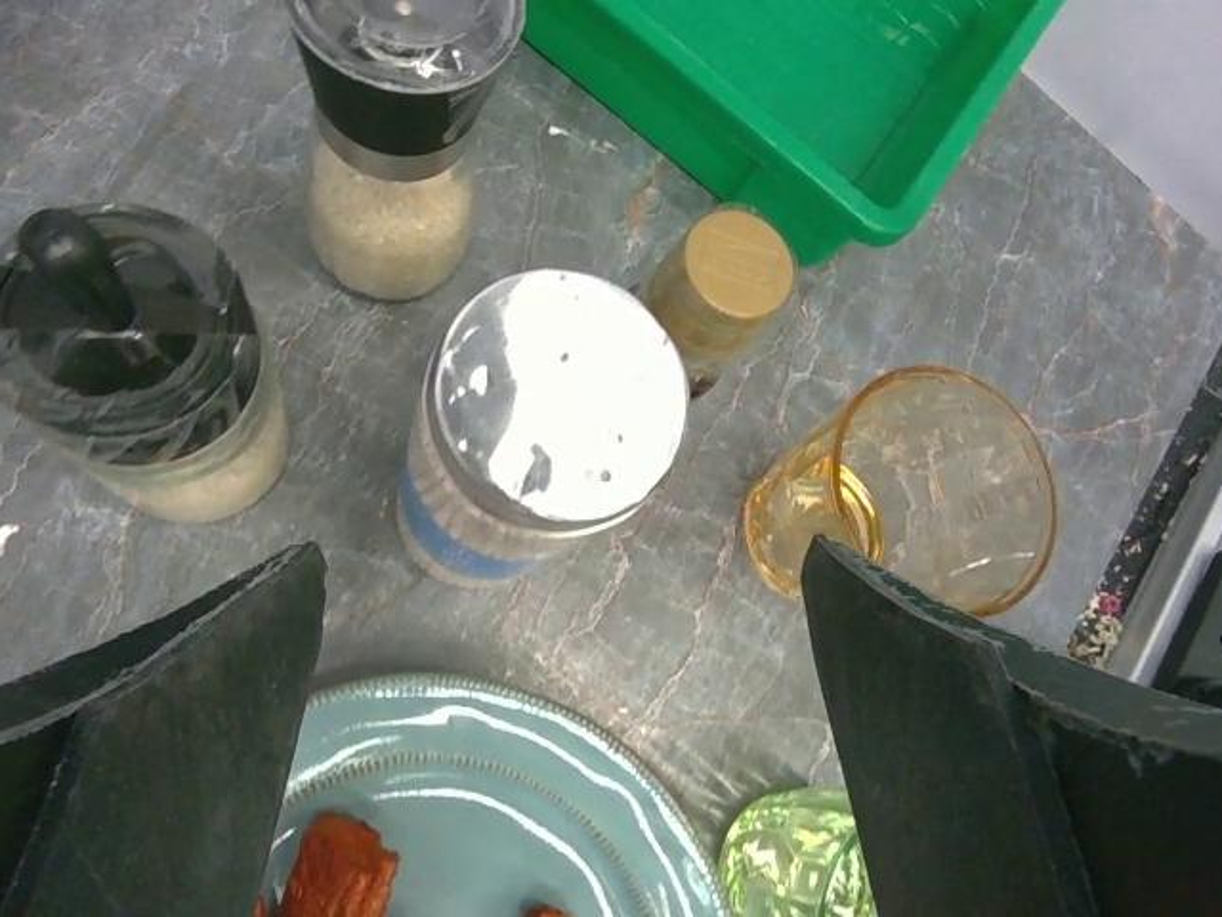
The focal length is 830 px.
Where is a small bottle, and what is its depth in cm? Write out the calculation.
Location: (724, 268)
Edges: (675, 251), (762, 339)
Size in pixels = √((762 - 675)² + (339 - 251)²) = 124 px
Real size ≈ 3.1 cm
Depth = focal length · real size / size in pixels = 830 · 3.1 / 124 = 20.8 cm
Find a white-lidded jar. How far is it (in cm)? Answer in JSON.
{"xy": [554, 411], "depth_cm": 17.4}
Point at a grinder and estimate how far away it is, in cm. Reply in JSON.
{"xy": [405, 132], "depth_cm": 22.8}
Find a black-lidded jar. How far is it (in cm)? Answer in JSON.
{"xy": [126, 354], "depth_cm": 19.2}
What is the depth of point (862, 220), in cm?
31.7
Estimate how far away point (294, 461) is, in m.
0.30
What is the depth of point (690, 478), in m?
0.34
